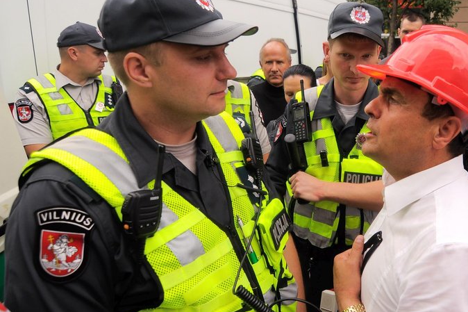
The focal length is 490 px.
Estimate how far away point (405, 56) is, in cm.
93.2
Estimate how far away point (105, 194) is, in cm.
85.6
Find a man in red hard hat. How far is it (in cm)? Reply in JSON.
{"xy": [428, 215], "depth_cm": 88.1}
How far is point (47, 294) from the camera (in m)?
0.803
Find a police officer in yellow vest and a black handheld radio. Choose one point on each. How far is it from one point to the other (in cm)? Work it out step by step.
Police officer in yellow vest: pixel (334, 160), depth ~ 146.4 cm
Black handheld radio: pixel (144, 206), depth ~ 85.0 cm
Offset across the image ~ 39.0 cm
Depth offset = 146.4 - 85.0 = 61.4 cm
Distance = sqrt(offset across the image**2 + depth offset**2) = sqrt(39.0**2 + 61.4**2) = 72.7 cm
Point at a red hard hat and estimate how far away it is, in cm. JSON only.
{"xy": [446, 69], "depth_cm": 89.8}
